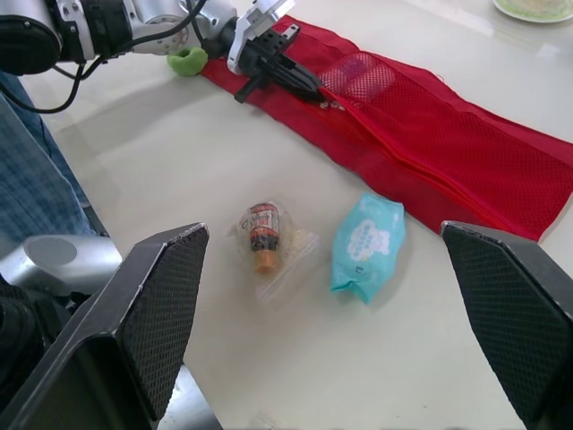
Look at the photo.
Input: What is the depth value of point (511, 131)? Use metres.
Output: around 0.366 m
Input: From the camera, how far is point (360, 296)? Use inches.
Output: around 10.7 in
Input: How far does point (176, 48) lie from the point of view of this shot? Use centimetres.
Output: around 41.7 cm
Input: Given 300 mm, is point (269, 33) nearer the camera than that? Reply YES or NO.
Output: NO
